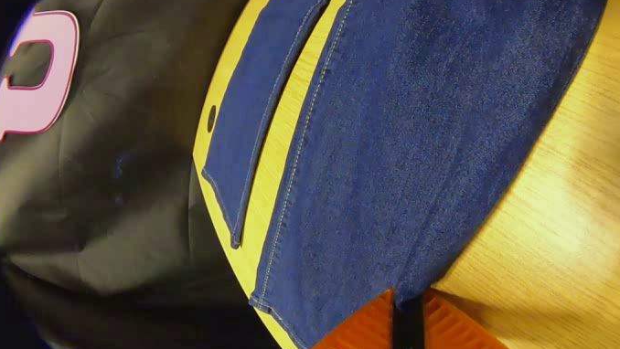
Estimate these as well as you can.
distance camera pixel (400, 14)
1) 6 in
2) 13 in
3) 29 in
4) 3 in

1)

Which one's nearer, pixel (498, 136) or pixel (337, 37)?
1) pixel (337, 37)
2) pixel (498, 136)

2)

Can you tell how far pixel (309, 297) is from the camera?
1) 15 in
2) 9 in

2)

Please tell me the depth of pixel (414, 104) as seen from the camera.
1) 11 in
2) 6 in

2)

